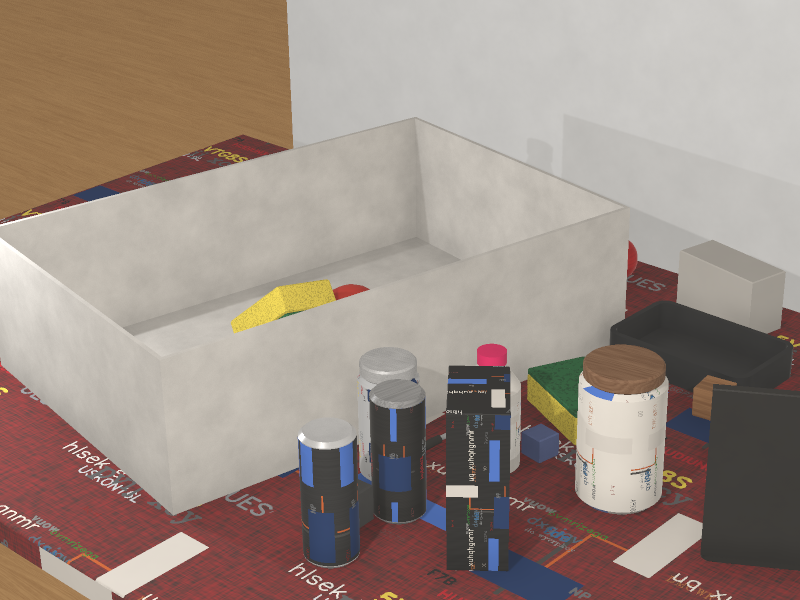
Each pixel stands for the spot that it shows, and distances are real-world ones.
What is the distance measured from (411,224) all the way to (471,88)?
0.988ft

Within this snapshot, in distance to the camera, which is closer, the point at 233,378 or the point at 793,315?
the point at 233,378

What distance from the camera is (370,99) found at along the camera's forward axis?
8.326 feet

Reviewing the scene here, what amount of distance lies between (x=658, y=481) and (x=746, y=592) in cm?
15.7

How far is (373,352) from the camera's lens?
161.9 centimetres

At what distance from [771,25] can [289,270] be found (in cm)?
67.2

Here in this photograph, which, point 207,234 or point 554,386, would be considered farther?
point 207,234

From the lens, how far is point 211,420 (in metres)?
1.584

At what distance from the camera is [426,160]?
2.132 m

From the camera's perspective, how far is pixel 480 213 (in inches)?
81.39

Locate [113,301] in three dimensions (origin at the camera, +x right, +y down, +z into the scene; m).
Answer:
(-0.340, 0.002, 1.944)

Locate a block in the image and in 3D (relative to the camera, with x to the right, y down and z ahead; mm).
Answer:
[540,443], at (142, 145, 1661)

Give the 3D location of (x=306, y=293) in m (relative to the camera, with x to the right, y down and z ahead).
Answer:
(-0.104, -0.007, 1.816)

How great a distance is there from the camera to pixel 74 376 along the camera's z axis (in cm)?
170.9

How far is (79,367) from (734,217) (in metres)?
0.910

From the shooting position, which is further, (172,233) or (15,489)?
(172,233)

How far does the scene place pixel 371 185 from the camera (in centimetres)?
212.2

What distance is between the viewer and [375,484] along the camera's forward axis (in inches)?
61.62
